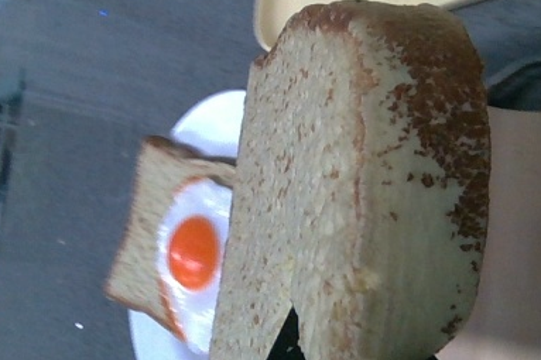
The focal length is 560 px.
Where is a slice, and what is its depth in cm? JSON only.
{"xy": [359, 218], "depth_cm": 6.7}
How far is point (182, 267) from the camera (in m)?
0.33
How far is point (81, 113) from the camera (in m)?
0.64
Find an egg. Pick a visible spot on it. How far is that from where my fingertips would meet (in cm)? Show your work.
Where the fingertips would meet: at (321, 295), depth ≈ 10.0 cm
Egg: at (194, 226), depth ≈ 32.9 cm
Forward = object depth − fingertip depth = 32.9 − 10.0 = 22.9 cm
Right of the fingertips ≈ -5.6 cm
Down from the fingertips ≈ 1.1 cm
Straight-line distance = √(forward² + right² + down²) = √(22.9² + (-5.6)² + 1.1²) = 23.6 cm
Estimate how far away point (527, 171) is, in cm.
20.2
